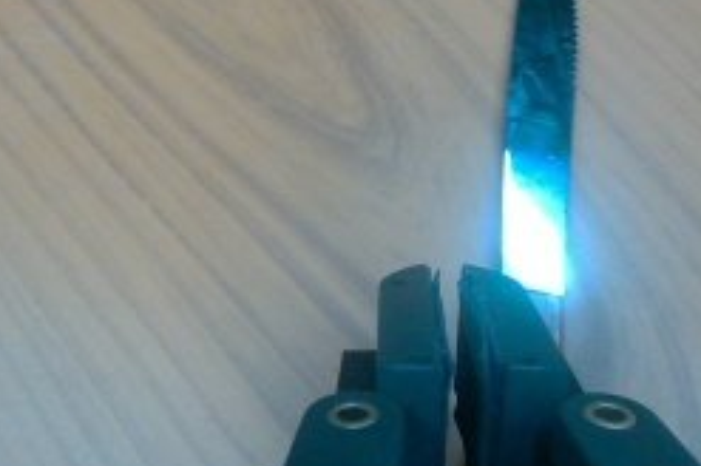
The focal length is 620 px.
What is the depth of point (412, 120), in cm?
14.0
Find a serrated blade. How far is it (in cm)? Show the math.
Pixel: (537, 160)
Endpoints: (506, 149), (569, 152)
Size in pixels = sqrt((569 - 506)^2 + (152 - 149)^2) = 63 px
Actual size: about 1.4 cm
Depth = focal length * actual size / size in pixels = 620 * 1.4 / 63 = 13.8 cm
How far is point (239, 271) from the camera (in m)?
0.13
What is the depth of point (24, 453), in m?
0.12
